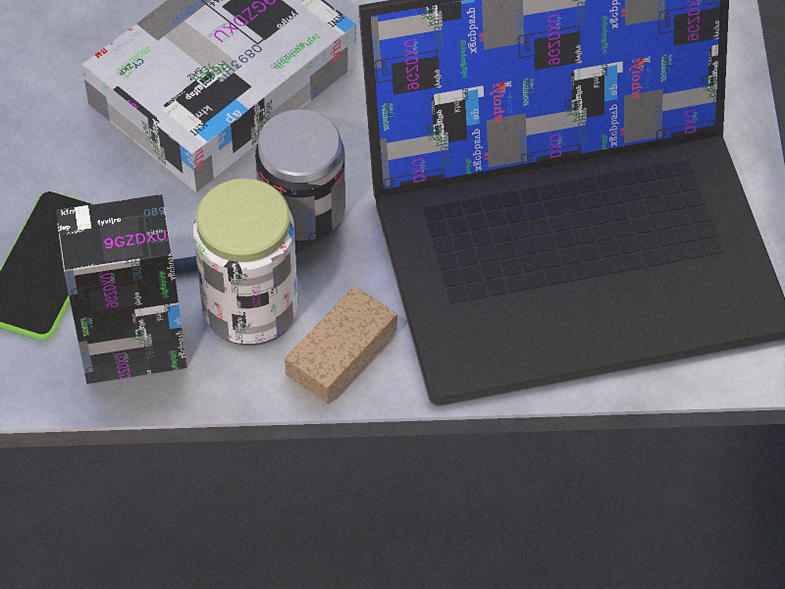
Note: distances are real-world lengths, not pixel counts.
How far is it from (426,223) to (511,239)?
8.2 centimetres

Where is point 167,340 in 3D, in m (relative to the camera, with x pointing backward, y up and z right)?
(-2.022, -0.041, -0.201)

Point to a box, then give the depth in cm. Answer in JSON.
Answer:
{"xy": [340, 345], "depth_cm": 204.8}

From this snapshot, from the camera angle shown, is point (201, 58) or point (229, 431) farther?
point (201, 58)

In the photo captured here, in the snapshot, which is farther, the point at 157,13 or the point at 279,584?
the point at 279,584

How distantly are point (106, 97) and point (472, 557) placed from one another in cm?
77.2

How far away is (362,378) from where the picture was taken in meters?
2.064

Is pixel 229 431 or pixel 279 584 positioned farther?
pixel 279 584

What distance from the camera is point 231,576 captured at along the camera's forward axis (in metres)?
2.632

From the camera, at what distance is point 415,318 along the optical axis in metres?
2.085

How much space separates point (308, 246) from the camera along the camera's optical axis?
2.142 metres

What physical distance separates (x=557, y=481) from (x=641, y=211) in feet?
2.068

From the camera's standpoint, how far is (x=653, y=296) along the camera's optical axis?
2101mm

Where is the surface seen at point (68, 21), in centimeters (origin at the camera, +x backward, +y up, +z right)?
(-229.0, 27.6, -32.8)

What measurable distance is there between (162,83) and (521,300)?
1.326 ft

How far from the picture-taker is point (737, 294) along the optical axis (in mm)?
2103

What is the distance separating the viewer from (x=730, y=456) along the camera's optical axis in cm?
272.5

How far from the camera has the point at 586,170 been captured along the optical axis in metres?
2.179
